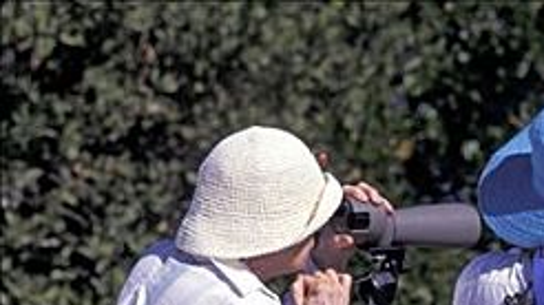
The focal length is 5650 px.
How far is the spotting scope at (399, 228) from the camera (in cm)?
1018.7
